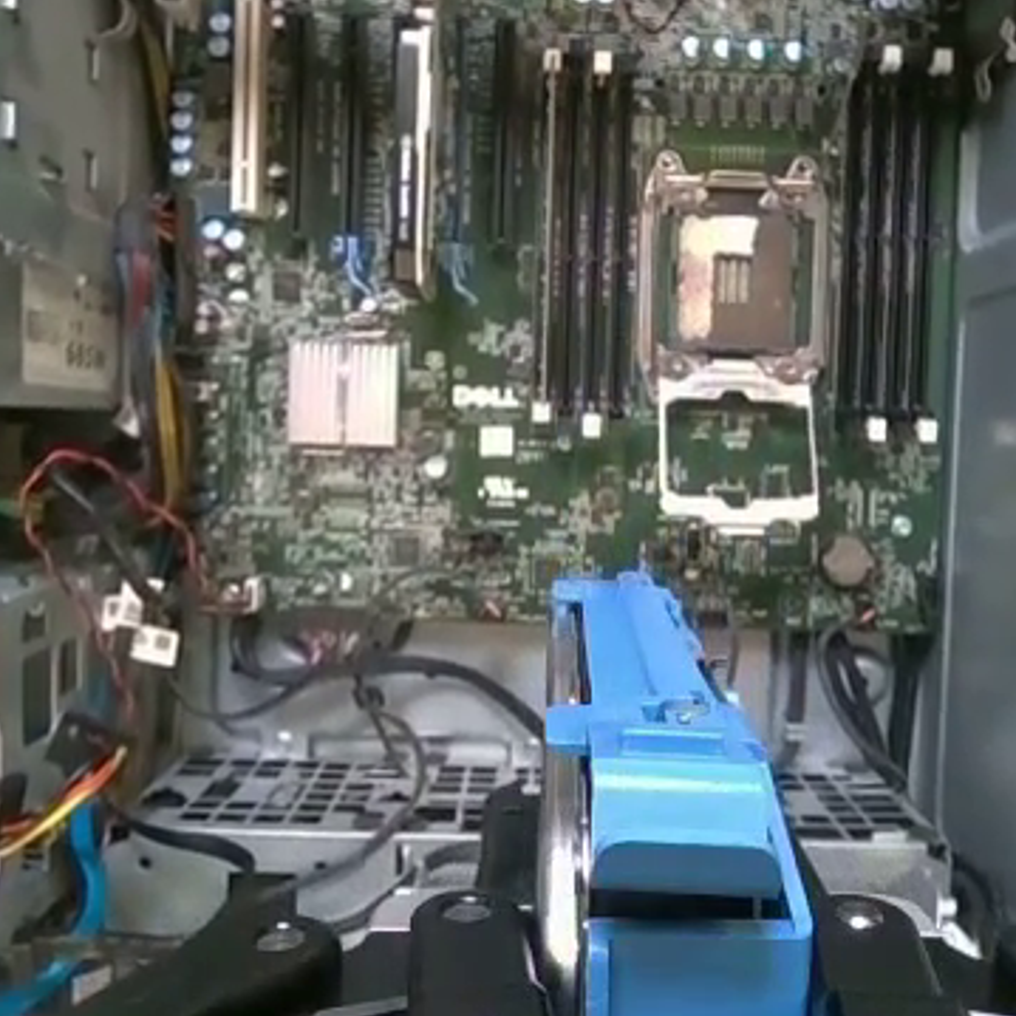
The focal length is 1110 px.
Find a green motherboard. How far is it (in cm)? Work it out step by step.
Location: (575, 349)
Opposite edges: (184, 243), (948, 264)
Size in pixels = sqrt((948 - 184)**2 + (264 - 243)**2) = 764 px
Physical size ~ 31.3 cm
Distance from the camera = focal length * physical size / size in pixels = 1110 * 31.3 / 764 = 45.5 cm
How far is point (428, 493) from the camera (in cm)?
45.8
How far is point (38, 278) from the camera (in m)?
0.355
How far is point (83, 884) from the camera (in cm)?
35.4
